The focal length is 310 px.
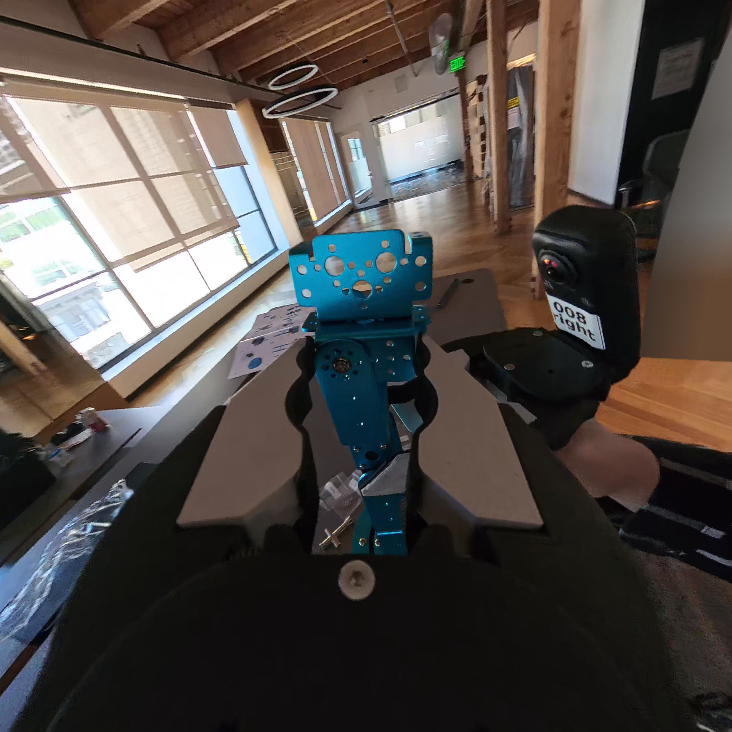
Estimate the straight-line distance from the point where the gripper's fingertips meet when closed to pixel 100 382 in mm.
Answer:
3396

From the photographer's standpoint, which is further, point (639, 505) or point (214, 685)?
point (639, 505)

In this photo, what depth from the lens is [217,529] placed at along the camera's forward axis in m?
0.062

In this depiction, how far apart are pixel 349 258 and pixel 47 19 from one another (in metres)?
5.133

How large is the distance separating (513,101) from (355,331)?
261.91 inches

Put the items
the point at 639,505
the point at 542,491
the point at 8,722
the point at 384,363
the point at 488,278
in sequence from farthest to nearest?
1. the point at 488,278
2. the point at 8,722
3. the point at 639,505
4. the point at 384,363
5. the point at 542,491

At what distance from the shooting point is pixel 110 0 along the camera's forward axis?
2.972 metres

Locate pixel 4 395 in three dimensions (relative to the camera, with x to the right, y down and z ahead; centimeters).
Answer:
(-248.2, 20.3, 211.0)

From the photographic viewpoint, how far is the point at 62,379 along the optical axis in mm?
2412

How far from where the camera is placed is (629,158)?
12.468 ft

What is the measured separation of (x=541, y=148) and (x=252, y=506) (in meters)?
2.880

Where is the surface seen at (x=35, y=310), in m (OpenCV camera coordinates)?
(-2.484, -0.419, 2.306)

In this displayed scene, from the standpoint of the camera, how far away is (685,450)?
8.11 inches

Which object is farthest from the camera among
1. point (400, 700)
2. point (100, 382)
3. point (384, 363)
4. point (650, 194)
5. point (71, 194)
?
point (71, 194)

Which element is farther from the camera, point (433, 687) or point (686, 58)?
point (686, 58)

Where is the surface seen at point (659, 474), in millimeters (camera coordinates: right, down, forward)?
(189, 70, 198)

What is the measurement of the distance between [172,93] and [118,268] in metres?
2.499

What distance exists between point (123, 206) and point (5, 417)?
277.4 centimetres

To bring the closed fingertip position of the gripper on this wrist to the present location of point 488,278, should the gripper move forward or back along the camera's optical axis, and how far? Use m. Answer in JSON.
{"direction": "forward", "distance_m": 0.690}

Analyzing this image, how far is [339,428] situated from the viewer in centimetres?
15.6

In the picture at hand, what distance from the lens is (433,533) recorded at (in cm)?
6.0

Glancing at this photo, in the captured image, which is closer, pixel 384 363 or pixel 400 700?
pixel 400 700

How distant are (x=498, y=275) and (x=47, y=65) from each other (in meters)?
4.742

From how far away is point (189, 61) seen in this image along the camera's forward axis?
14.249 feet

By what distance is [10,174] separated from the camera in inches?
105.75

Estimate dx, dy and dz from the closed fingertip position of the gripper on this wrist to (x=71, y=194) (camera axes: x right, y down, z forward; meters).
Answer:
(-3.029, -1.750, 3.003)

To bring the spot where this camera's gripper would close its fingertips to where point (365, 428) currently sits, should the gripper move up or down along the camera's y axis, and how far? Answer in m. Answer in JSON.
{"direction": "down", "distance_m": 0.046}
